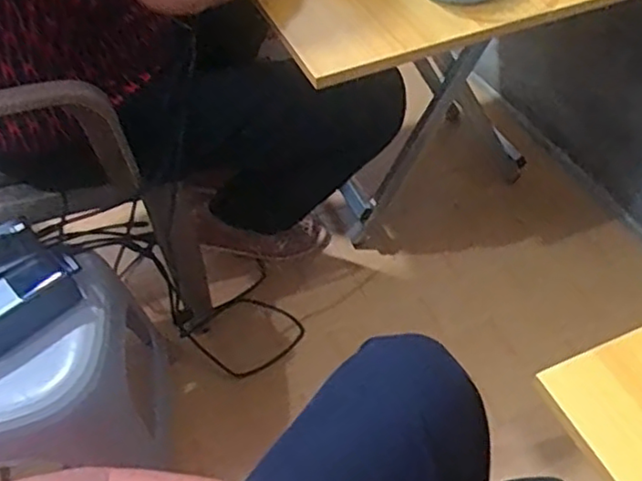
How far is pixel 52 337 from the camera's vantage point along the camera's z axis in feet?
2.272

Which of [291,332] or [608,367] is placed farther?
[291,332]

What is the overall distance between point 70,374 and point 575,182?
3.150ft

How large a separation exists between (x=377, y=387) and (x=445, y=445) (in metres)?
0.066

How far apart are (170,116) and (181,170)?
0.070 meters

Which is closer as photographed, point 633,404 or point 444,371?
point 633,404

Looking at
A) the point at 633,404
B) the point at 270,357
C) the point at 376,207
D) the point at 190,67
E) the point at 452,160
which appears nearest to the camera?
the point at 633,404

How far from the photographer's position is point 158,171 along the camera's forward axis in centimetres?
81.7

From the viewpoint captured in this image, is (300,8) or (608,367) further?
(300,8)

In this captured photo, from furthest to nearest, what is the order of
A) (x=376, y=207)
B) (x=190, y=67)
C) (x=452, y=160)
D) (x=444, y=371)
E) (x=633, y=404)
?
(x=452, y=160) > (x=376, y=207) > (x=190, y=67) > (x=444, y=371) > (x=633, y=404)

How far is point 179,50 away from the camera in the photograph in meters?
0.799

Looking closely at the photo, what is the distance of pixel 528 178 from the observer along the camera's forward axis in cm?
123.8

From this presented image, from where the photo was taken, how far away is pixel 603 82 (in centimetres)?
111.7

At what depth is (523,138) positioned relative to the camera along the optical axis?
128.9cm

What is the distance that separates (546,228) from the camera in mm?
1217

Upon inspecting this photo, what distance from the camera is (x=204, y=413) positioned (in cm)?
97.8

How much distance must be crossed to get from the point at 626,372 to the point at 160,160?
58.8 centimetres

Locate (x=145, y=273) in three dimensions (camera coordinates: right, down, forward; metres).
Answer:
(-0.305, 0.057, 1.130)

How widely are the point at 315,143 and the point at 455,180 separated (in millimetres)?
413

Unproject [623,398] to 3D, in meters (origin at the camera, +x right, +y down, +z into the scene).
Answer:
(0.191, 0.100, 0.414)

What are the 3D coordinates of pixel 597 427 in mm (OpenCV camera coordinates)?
(171, 115, 404)

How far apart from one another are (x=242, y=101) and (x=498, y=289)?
20.53 inches

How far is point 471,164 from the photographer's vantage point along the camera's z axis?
1.257 metres
